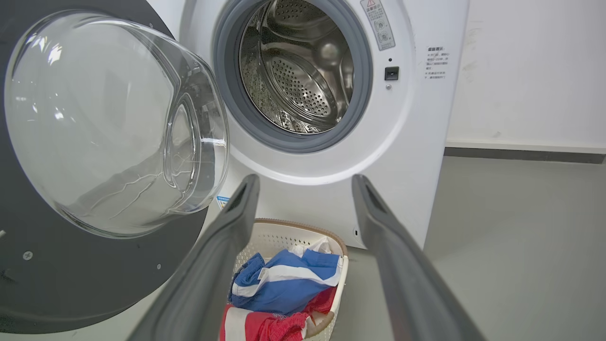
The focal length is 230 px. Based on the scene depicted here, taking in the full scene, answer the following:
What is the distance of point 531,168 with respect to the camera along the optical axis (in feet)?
2.791

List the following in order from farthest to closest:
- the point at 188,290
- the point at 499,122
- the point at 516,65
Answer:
the point at 499,122, the point at 516,65, the point at 188,290

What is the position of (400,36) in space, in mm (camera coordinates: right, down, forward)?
(156, -206, 361)

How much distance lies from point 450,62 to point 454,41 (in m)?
0.028

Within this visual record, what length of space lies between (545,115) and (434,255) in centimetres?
70.1

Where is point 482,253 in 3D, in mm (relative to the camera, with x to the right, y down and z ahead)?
(484, 229, 604)

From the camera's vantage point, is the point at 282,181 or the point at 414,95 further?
the point at 282,181

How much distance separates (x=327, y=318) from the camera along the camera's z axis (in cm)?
38.7

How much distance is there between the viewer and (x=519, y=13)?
2.249 ft

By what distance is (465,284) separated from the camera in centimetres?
54.3

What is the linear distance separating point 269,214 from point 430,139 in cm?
47.1

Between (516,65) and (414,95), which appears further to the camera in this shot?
(516,65)

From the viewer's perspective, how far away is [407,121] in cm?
41.0

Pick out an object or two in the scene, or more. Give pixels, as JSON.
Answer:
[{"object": "door", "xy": [183, 148]}, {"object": "bowl", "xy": [109, 123]}]

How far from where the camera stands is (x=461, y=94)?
866 millimetres

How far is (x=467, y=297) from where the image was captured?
1.699 feet

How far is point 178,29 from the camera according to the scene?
1.552ft

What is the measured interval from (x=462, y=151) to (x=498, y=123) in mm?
159
